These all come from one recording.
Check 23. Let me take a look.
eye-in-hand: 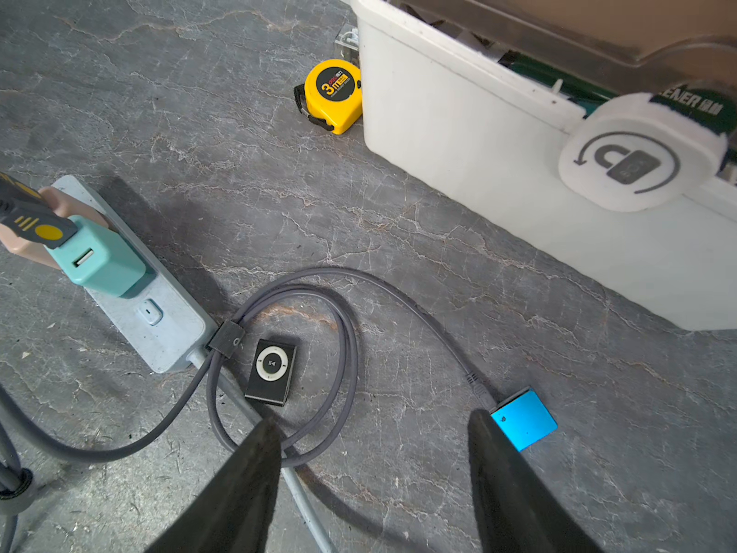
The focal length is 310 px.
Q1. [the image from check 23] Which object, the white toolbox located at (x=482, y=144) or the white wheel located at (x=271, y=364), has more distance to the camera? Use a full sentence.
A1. Of the white toolbox located at (x=482, y=144) and the white wheel located at (x=271, y=364), the more distant from the viewpoint is the white wheel.

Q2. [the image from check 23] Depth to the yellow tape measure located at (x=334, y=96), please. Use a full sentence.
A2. The yellow tape measure located at (x=334, y=96) lies at roughly 0.271 meters from the camera.

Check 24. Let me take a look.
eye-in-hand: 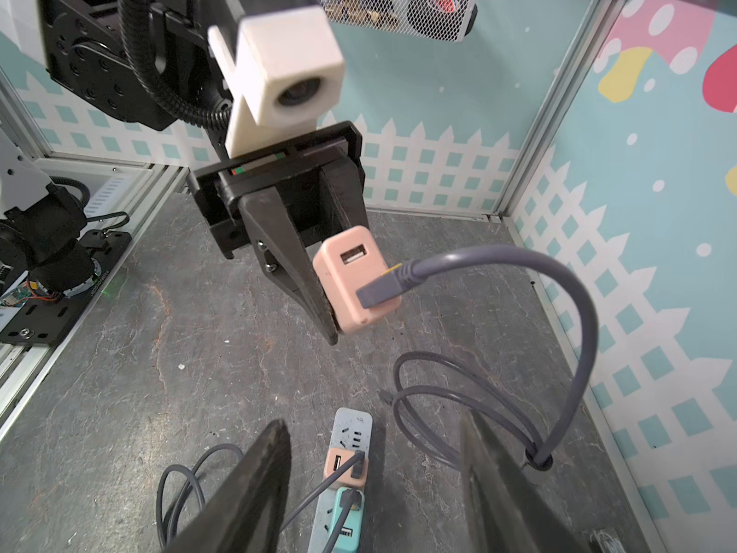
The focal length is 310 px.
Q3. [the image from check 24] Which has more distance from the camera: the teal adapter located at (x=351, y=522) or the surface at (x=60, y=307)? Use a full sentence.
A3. Of the pair the surface at (x=60, y=307) and the teal adapter located at (x=351, y=522), the one farther out is the surface at (x=60, y=307).

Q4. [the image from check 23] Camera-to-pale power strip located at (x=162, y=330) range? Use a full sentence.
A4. The distance from the camera to the pale power strip located at (x=162, y=330) is 0.216 meters.

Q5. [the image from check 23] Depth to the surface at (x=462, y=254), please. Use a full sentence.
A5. From the lens, the surface at (x=462, y=254) is about 0.264 meters away.

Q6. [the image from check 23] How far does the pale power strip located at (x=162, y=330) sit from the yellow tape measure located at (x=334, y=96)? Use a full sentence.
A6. The yellow tape measure located at (x=334, y=96) and the pale power strip located at (x=162, y=330) are 0.223 meters apart.

